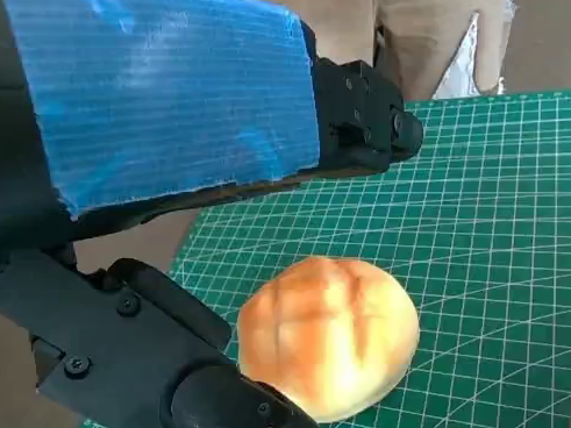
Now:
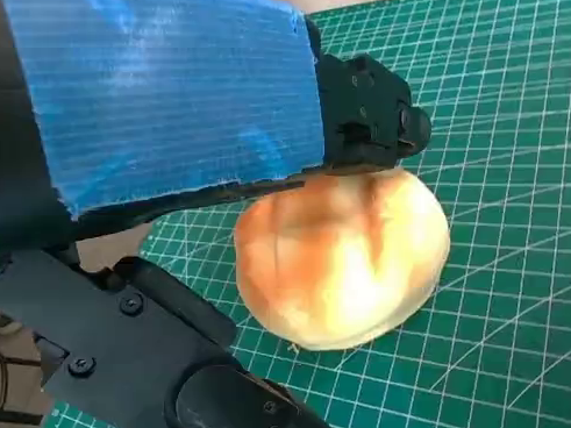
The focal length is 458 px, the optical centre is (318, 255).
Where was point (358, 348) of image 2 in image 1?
[343, 421]
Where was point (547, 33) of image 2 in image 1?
[496, 150]
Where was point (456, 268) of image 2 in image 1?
[425, 352]
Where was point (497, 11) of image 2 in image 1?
[455, 127]
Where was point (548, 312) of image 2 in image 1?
[499, 392]
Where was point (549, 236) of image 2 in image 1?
[499, 327]
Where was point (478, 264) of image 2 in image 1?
[443, 349]
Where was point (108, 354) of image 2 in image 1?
on the gripper
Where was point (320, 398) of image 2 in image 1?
out of view
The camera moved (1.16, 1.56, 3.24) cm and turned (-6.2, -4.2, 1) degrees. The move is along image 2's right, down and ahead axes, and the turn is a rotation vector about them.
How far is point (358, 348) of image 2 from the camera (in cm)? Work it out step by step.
Match in image 1: (343, 421)
Lens distortion: small
Corrected for the turn = (343, 421) rotated by (6.2, 4.2, -1) degrees = (378, 367)
Parallax in x = 378 - 358 = 20 px
Pixels from centre = 378 - 318 = 60 px
Depth = (focal length × move right - pixels from centre × move ahead) / parallax = (458 × 1.16 - 60 × 3.24) / 20 = (531.28 - 194.4) / 20 = 336.88 / 20 = 16.8 cm
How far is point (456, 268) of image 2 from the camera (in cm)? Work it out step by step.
Match in image 1: (425, 352)
Lens distortion: small
Corrected for the turn = (425, 352) rotated by (6.2, 4.2, -1) degrees = (460, 300)
Parallax in y = 300 - 268 = 32 px
Pixels from centre = 300 - 255 = 45 px
Depth = (focal length × move down - pixels from centre × move ahead) / parallax = (458 × 1.56 - 45 × 3.24) / 32 = (714.48 - 145.8) / 32 = 568.68 / 32 = 17.8 cm
